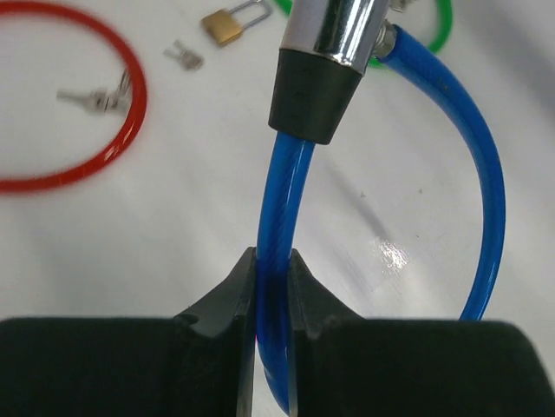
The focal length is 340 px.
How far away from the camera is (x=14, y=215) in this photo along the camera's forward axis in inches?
9.90

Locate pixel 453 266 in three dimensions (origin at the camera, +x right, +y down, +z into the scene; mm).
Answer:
(166, 51, 320)

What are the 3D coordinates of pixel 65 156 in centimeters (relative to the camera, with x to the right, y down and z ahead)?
(-17.2, -4.5, 26.8)

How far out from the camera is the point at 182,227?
0.904 feet

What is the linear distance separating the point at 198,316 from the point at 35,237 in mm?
241

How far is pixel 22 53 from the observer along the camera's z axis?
0.918 feet

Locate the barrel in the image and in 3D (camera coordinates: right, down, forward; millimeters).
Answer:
(334, 35), at (14, -44, 84)

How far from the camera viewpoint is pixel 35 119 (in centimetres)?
27.0

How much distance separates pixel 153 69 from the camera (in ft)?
0.988

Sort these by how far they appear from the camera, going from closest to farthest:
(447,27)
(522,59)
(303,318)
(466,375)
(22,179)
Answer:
(466,375) → (303,318) → (22,179) → (447,27) → (522,59)

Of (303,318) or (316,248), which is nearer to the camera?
(303,318)

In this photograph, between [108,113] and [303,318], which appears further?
[108,113]

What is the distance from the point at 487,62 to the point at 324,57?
0.406 m

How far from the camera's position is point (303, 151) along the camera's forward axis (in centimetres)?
9.9

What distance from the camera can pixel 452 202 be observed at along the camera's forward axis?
0.335 metres

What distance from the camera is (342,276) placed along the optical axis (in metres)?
0.294

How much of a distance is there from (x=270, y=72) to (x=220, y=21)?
0.065 metres

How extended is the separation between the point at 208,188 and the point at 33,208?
13.3 cm
